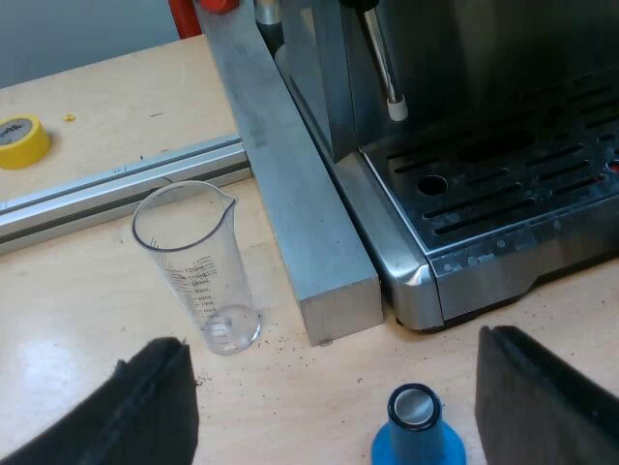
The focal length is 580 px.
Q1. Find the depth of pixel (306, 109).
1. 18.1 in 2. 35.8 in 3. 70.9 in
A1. 1

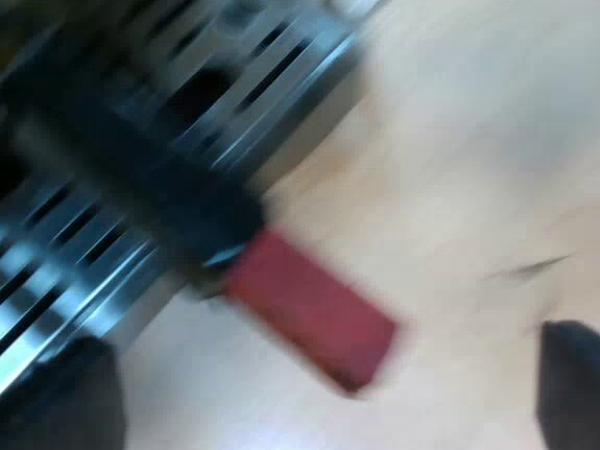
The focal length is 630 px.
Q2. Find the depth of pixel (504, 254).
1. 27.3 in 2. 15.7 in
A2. 2

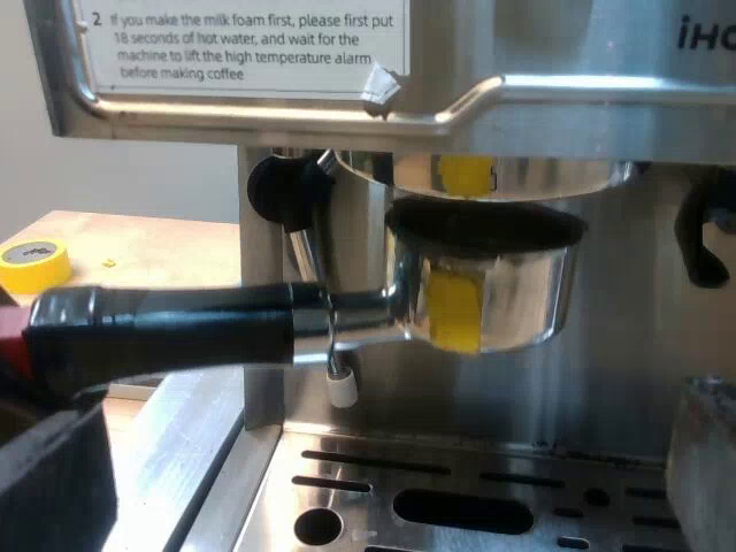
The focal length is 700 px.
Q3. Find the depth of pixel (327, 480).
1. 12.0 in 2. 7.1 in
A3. 1

